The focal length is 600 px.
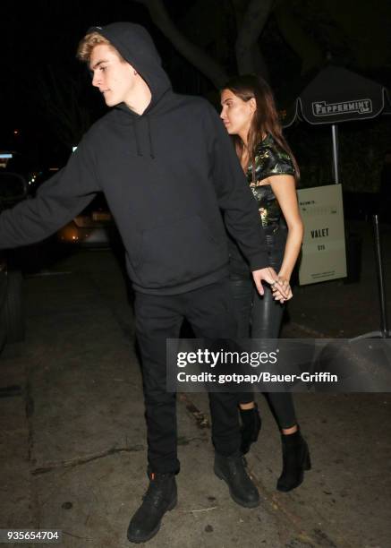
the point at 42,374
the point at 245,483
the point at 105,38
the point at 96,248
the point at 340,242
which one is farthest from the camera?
the point at 96,248

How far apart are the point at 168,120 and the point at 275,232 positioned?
0.88 m

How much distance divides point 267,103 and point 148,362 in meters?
1.48

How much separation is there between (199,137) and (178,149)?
4.4 inches

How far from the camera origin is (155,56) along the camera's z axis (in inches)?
105

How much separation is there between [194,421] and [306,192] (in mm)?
3583

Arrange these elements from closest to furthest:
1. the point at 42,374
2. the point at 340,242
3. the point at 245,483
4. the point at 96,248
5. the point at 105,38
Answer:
the point at 105,38, the point at 245,483, the point at 42,374, the point at 340,242, the point at 96,248

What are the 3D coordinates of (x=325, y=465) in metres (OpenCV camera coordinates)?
(0.74, 1.09, 3.45)

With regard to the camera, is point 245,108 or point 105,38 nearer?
point 105,38

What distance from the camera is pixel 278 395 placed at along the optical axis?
124 inches

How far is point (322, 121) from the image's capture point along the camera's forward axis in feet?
23.1

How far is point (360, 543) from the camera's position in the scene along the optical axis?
2.72 metres

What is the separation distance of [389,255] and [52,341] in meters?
5.96

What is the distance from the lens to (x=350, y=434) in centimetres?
381

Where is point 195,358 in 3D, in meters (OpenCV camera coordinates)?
(0.00, 0.58, 4.17)

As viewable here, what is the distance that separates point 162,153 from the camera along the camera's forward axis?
2568 millimetres

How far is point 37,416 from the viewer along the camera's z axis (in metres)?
4.27

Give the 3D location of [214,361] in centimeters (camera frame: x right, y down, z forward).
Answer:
(9, 43, 300)

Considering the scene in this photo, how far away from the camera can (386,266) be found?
346 inches

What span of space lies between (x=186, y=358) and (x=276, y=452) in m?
1.23

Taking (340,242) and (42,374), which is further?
(340,242)

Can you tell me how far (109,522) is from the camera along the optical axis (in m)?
2.96

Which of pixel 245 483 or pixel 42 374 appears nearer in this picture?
pixel 245 483
